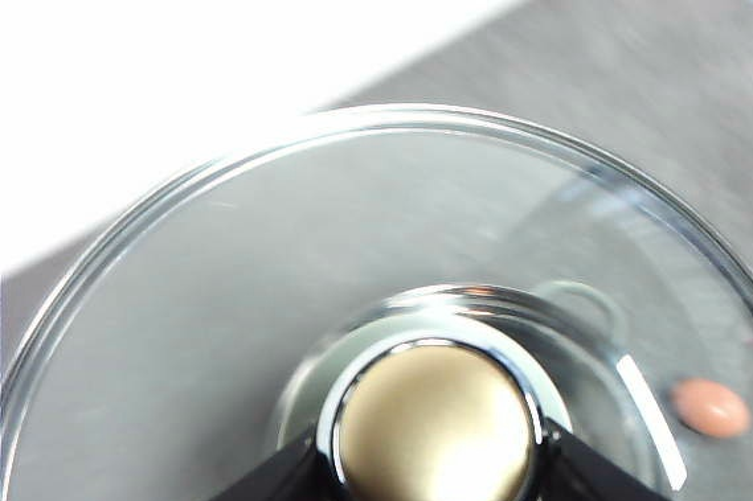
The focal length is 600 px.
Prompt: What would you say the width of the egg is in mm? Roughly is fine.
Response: 48

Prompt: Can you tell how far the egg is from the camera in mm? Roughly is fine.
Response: 489

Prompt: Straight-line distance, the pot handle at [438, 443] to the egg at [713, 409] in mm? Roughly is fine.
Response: 447

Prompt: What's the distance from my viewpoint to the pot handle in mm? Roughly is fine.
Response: 107

